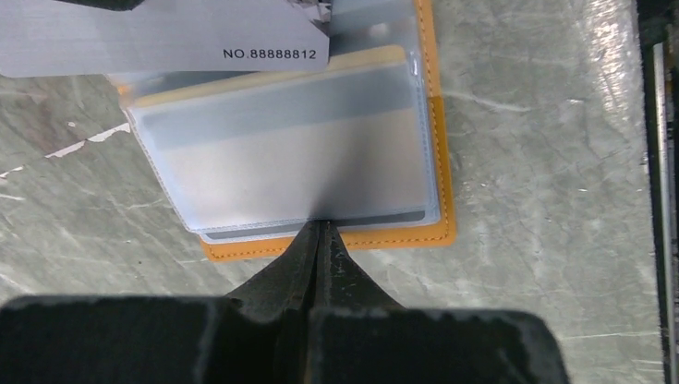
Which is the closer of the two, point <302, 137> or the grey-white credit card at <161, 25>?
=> Going with the grey-white credit card at <161, 25>.
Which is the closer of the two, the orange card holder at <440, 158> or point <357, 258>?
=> Going with the orange card holder at <440, 158>.
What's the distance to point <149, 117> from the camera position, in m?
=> It's about 0.129 metres away.
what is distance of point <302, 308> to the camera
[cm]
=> Roughly 7.4 centimetres from the viewpoint.
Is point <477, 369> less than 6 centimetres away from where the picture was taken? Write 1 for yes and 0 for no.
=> 1
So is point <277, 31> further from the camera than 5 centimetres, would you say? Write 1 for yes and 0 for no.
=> 1
